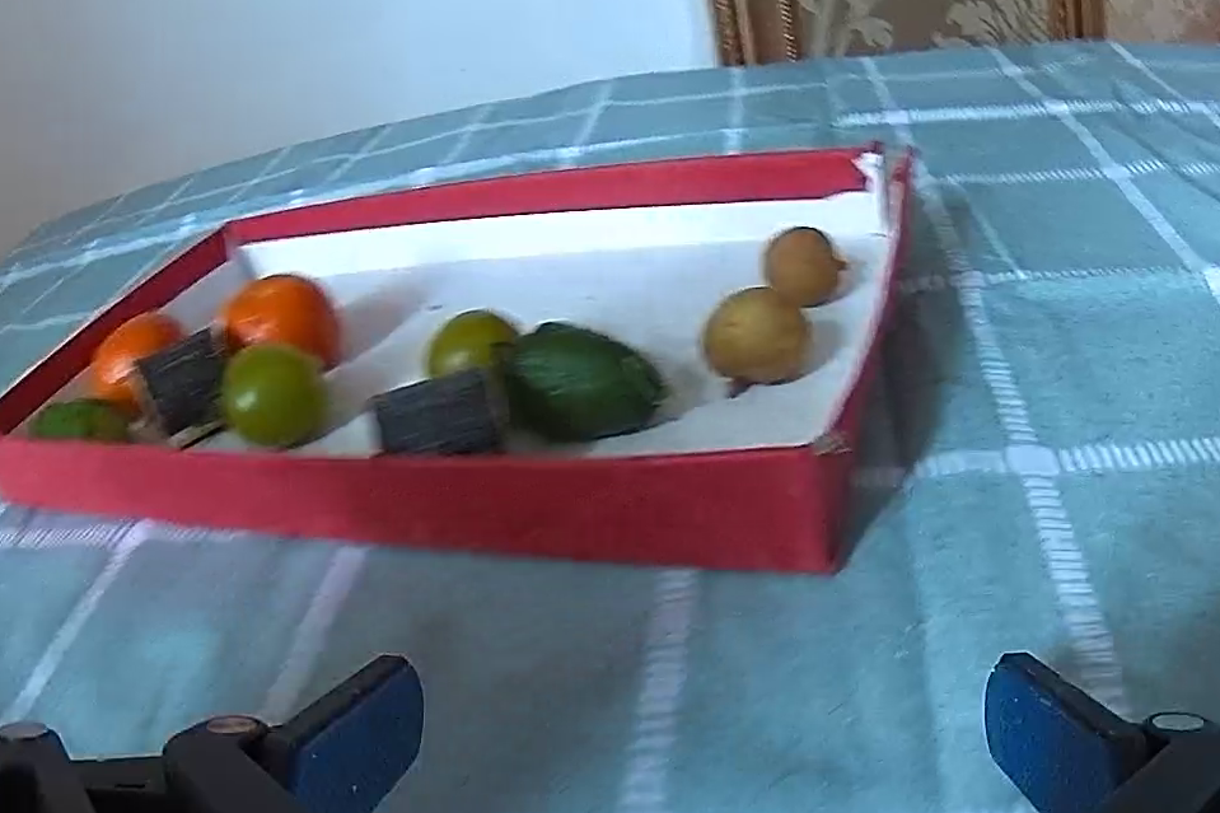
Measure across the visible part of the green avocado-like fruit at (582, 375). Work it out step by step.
True size ≈ 3.2 cm
Edges: (571, 324), (596, 439)
Size in pixels = sqrt((596 - 571)^2 + (439 - 324)^2) = 118 px
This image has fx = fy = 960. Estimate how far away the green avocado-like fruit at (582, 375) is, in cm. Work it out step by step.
Distance = focal length * true size / size in pixels = 960 * 3.2 / 118 = 26.0 cm
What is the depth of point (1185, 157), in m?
0.390
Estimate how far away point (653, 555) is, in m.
0.211
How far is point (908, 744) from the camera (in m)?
0.165
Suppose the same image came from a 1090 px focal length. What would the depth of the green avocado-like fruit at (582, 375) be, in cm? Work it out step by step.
Distance = focal length * true size / size in pixels = 1090 * 3.2 / 118 = 29.6 cm
